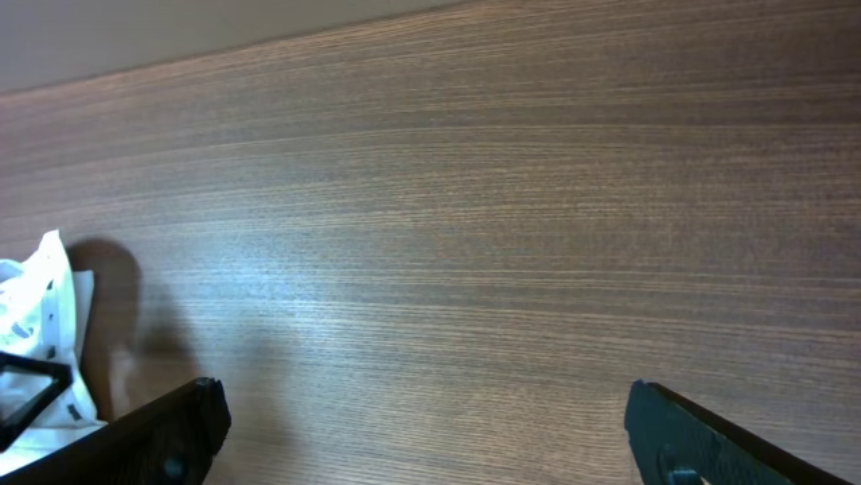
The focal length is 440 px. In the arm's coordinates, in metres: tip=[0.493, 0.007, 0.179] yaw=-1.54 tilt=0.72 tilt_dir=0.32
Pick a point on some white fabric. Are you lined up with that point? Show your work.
White fabric: pixel (43, 307)
Spot straight below the gripper: (500, 370)
Error right in the image ≈ -0.384 m
Error up in the image ≈ 0.045 m
Image right, in the arm's axes = (cos(yaw), sin(yaw)) = (cos(-1.54), sin(-1.54)) = (0.031, -1.000)
Image up, in the arm's axes = (-sin(yaw), cos(yaw)) = (1.000, 0.031)
Move = error right * image right + error up * image up = -0.384 * (0.031, -1.000) + 0.045 * (1.000, 0.031) = (0.033, 0.385) m
Goal = tip + move = (0.493, 0.007) + (0.033, 0.385) = (0.526, 0.392) m
Length of the move = sqrt(0.033^2 + 0.385^2) = 0.386 m
Lined up (within 0.02 m)? 0.386 >= 0.02, so no
